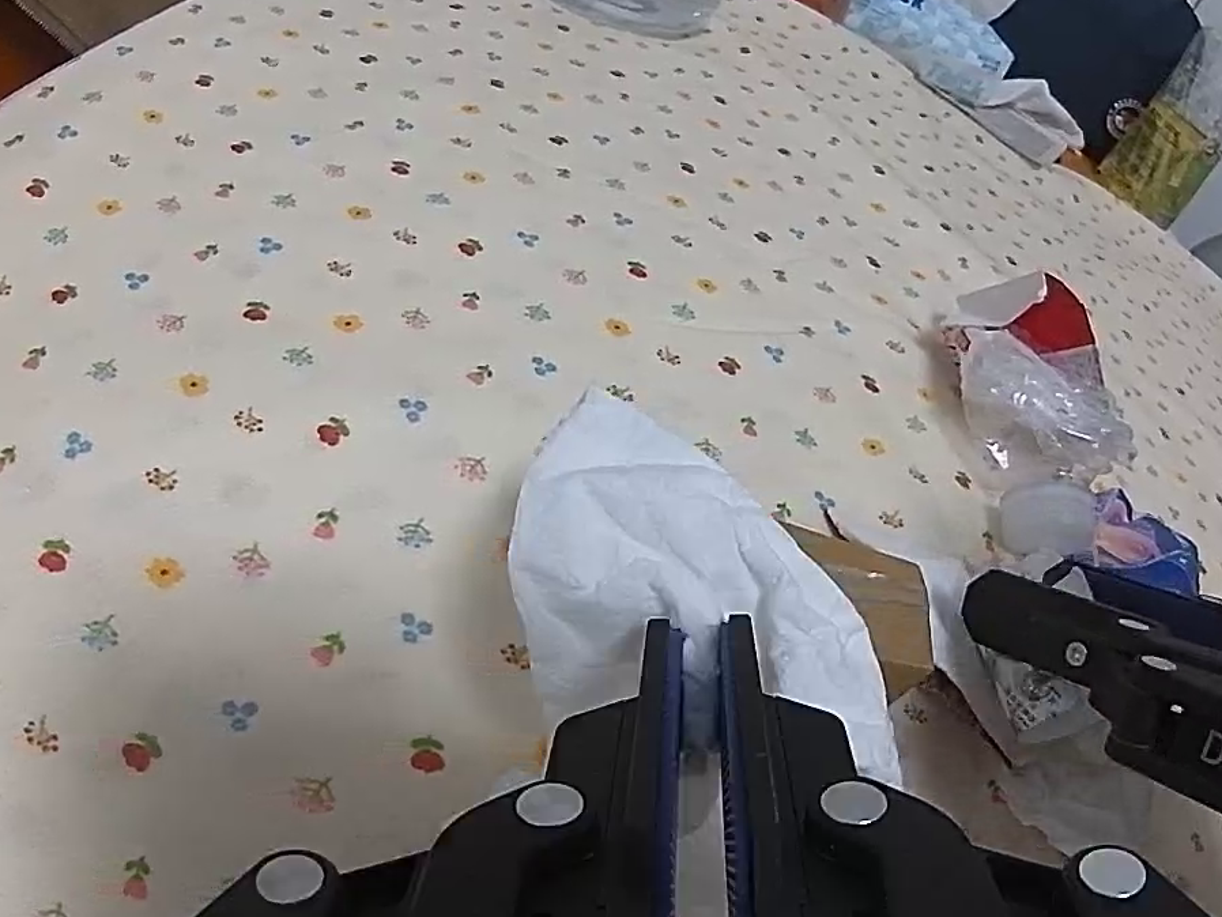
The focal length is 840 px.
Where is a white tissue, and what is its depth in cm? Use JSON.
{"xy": [626, 527], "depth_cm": 12.7}
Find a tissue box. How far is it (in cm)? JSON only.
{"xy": [877, 582], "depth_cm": 18.7}
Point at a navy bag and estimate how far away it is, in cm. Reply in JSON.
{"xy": [1096, 23], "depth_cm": 62.0}
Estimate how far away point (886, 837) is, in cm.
7.3
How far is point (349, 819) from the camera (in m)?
0.132
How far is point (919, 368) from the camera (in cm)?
30.8
